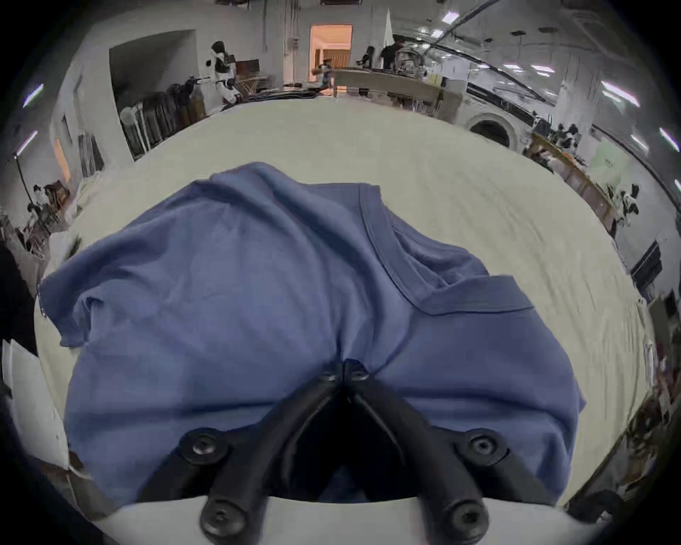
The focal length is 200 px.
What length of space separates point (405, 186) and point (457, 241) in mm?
90

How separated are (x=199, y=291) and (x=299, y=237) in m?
0.10

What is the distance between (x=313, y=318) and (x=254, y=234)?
9.5 centimetres

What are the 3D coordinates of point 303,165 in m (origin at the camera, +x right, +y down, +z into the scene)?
(-0.045, -0.130, 0.220)

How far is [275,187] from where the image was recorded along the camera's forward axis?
183 mm

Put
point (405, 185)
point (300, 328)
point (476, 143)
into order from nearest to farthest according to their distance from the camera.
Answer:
point (300, 328), point (405, 185), point (476, 143)

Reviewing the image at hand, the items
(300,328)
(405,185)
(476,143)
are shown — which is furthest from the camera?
(476,143)

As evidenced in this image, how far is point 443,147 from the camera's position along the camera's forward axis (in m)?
0.34

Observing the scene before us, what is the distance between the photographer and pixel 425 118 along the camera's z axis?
1.850 ft

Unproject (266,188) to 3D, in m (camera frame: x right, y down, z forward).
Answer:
(-0.075, -0.085, 0.184)

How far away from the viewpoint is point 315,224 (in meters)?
0.18

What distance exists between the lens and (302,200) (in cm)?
17.8

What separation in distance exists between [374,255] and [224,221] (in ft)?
0.50

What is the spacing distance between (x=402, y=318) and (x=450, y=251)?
0.08 meters

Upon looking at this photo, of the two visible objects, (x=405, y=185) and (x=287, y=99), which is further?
(x=287, y=99)

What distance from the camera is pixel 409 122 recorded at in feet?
1.45

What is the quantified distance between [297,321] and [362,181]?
160 millimetres

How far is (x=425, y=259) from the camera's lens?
6.85 inches

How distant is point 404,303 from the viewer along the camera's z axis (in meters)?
0.16

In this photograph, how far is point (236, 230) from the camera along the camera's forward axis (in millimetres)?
177

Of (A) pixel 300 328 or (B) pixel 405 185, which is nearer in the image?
(A) pixel 300 328

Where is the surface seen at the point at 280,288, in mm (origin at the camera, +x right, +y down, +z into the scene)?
(-49, 12, 160)

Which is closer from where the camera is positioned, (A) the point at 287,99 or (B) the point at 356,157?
(B) the point at 356,157
